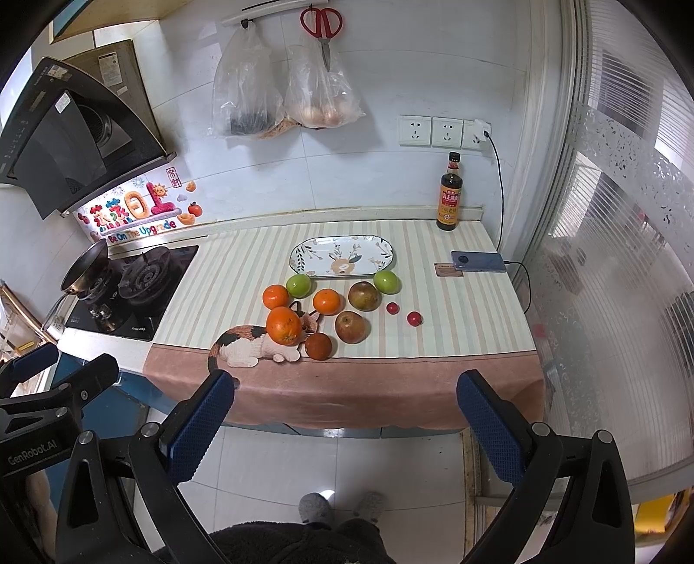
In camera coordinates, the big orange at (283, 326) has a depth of 53 cm.
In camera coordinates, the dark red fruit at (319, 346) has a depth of 52 cm.
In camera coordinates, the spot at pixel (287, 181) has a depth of 75 cm.
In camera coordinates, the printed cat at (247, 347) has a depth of 58 cm.
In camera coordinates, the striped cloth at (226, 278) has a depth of 74 cm.
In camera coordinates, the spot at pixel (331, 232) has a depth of 82 cm.
